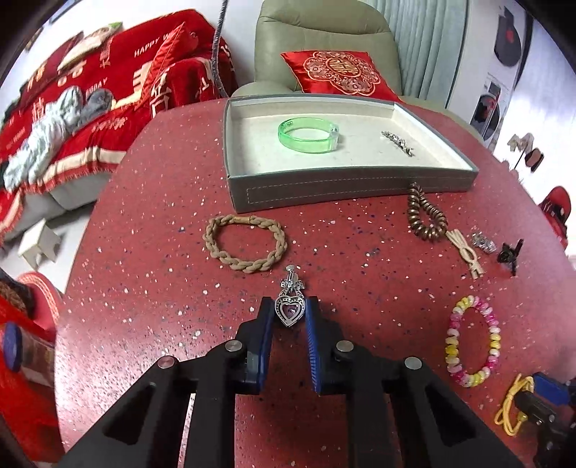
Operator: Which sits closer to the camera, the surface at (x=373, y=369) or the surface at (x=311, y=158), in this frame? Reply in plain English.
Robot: Closer: the surface at (x=373, y=369)
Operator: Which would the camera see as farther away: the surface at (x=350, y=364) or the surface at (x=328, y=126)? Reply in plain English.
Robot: The surface at (x=328, y=126) is the farther one.
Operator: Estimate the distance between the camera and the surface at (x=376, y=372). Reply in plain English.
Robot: 2.4 in from the camera.
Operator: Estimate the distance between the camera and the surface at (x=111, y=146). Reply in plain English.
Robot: Estimated at 22.9 in.
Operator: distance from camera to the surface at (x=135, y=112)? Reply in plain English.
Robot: Estimated at 23.1 in.
